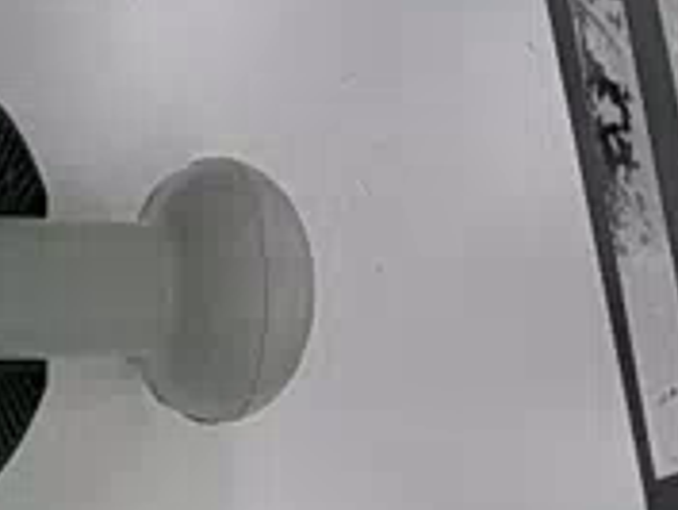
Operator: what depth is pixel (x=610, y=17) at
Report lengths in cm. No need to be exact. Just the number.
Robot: 270
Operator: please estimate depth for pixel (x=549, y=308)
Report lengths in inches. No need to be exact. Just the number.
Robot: 19
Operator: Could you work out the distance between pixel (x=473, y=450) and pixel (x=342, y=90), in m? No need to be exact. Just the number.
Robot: 0.18
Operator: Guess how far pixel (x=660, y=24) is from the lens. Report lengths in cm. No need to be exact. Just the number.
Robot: 303
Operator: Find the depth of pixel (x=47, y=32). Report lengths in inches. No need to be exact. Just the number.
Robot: 11
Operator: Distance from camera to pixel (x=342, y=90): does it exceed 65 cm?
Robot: No
